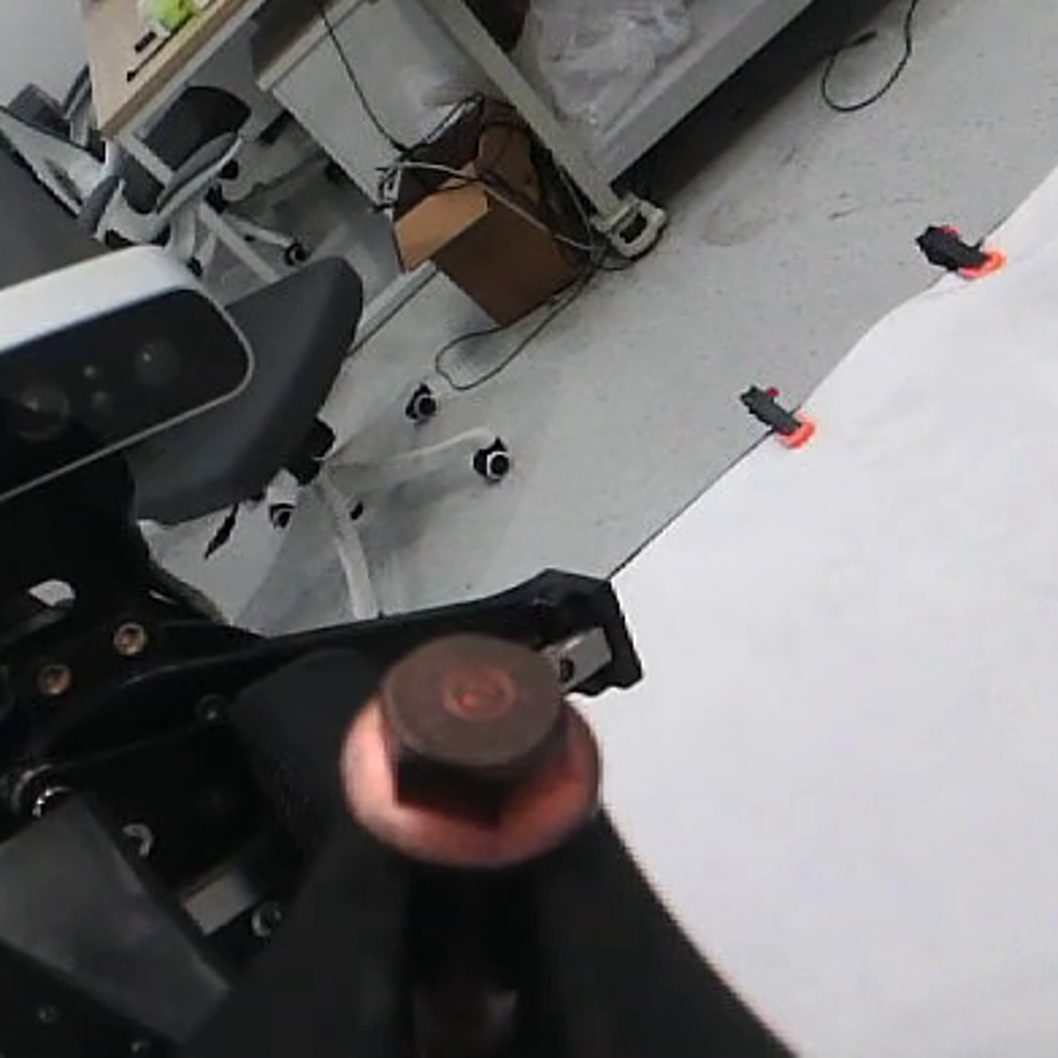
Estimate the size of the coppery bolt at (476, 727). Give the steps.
Actual size ≈ 1.3 cm
Endpoints: (388, 727), (564, 727)
Apparent size = 564 - 388 = 176 px
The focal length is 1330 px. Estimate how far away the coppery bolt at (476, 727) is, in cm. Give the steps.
Depth = focal length · actual size / apparent size = 1330 · 1.3 / 176 = 9.8 cm
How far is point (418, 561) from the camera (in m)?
2.389
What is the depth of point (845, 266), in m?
2.070
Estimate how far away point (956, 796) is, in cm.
52.6
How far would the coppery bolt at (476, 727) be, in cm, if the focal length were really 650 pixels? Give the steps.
Depth = focal length · actual size / apparent size = 650 · 1.3 / 176 = 4.8 cm
